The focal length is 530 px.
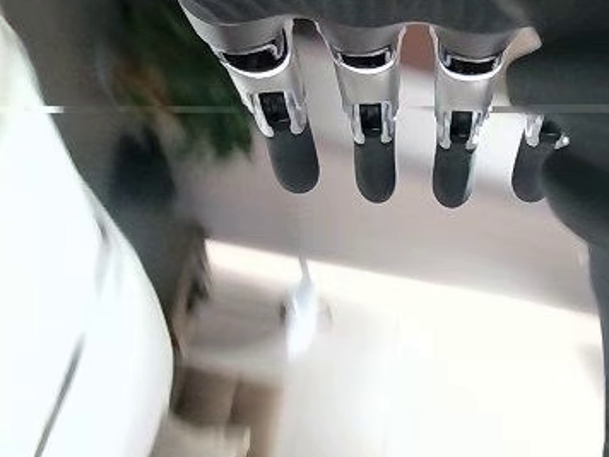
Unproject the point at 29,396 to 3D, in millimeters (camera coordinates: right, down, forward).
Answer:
(-445, 282, 955)

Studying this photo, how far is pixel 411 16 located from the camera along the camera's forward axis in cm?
7.9

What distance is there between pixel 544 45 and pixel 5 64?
0.898 metres

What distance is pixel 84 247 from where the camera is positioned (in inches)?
43.95

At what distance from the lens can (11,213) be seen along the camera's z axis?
0.864m

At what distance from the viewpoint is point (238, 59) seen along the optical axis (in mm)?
156

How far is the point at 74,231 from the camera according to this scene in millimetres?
1069

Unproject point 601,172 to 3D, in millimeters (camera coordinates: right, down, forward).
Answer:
(38, -8, 64)

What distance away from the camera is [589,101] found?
6.1cm

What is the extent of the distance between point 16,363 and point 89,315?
10.07 inches

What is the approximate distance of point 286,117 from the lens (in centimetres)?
18.1

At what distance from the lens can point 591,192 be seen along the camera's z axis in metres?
0.066

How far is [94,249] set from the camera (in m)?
1.163

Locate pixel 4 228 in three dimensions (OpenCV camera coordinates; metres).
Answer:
(-0.407, 0.007, 0.844)

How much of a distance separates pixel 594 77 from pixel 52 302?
3.473 ft
